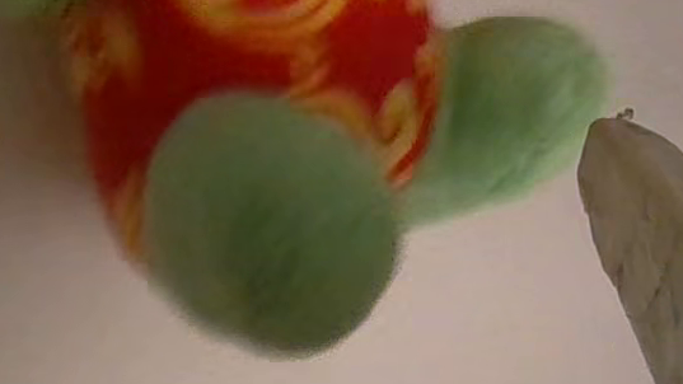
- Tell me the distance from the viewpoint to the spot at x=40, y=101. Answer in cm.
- 17.3 cm
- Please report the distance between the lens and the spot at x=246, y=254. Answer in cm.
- 11.9 cm
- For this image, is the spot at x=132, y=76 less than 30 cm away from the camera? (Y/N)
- Y
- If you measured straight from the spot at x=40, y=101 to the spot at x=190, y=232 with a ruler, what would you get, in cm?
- 7.0 cm
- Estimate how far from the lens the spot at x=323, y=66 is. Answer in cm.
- 14.0 cm
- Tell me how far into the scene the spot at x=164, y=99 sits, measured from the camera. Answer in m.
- 0.136 m
